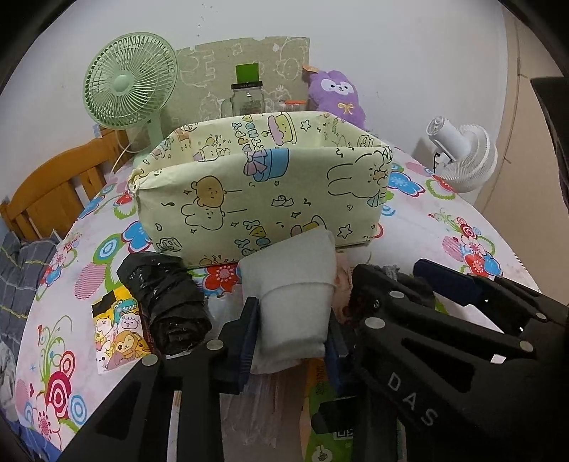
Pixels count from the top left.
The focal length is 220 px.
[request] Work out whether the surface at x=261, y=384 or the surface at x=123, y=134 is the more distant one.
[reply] the surface at x=123, y=134
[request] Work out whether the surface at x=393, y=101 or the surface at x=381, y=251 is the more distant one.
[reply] the surface at x=393, y=101
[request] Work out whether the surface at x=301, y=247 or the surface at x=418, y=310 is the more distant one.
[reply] the surface at x=301, y=247
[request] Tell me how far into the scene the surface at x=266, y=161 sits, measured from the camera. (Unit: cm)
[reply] around 12.6 centimetres
